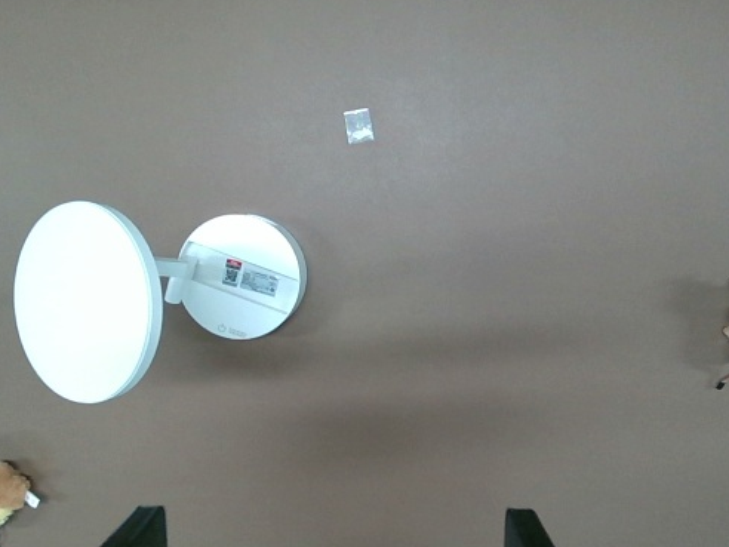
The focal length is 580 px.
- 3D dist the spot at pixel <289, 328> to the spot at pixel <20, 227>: 289 millimeters
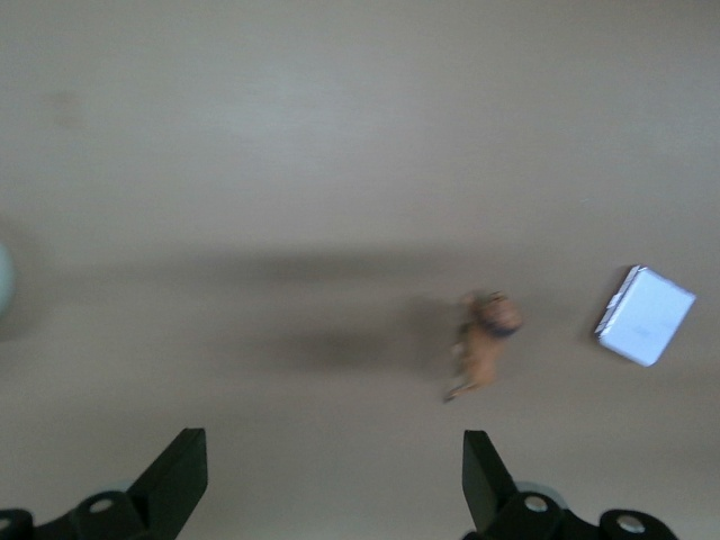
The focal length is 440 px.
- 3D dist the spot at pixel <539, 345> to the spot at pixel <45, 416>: 488 millimeters
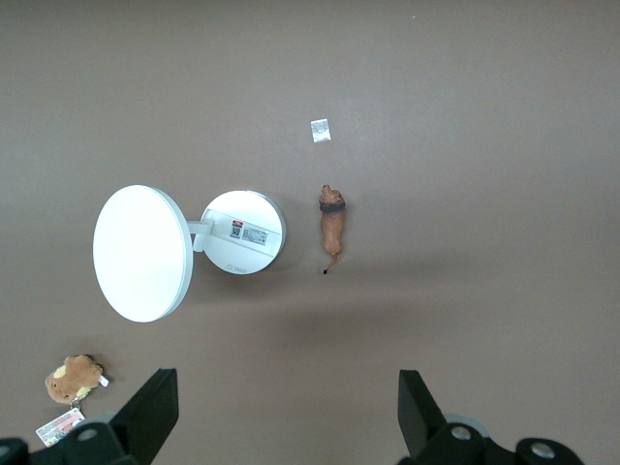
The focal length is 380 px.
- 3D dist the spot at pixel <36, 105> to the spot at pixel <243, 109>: 313 millimeters
